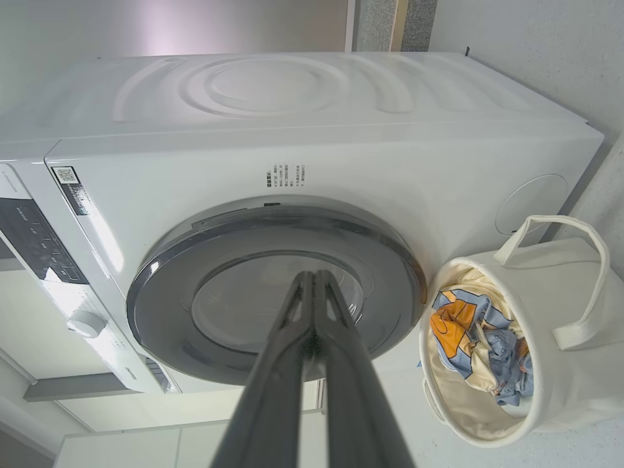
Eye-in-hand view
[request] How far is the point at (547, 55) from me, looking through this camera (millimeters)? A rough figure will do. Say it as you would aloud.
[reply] Five hundred forty-one millimetres.
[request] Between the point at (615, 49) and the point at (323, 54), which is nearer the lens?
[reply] The point at (615, 49).
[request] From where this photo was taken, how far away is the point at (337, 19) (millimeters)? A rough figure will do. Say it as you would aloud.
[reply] One thousand one hundred fourteen millimetres.
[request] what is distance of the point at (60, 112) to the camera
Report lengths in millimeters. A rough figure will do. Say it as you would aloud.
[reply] Four hundred fifty millimetres.
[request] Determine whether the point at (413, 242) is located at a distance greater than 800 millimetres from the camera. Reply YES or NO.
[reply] NO.
